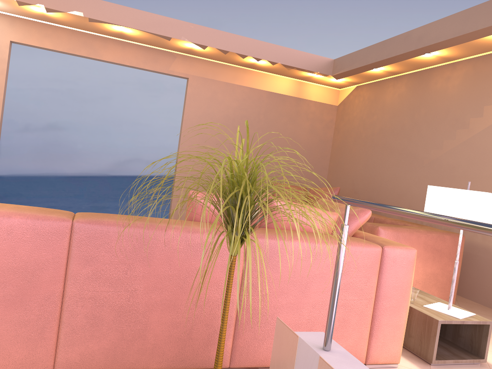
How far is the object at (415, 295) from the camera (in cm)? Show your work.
Opposite edges: (417, 288), (411, 302)
Physical span ≈ 9.6 cm
Span in pixels = sqrt((417 - 411)^2 + (302 - 288)^2) = 15 px
Focal length ≈ 430 px
Depth = focal length * physical span / span in pixels = 430 * 9.6 / 15 = 275.2 cm
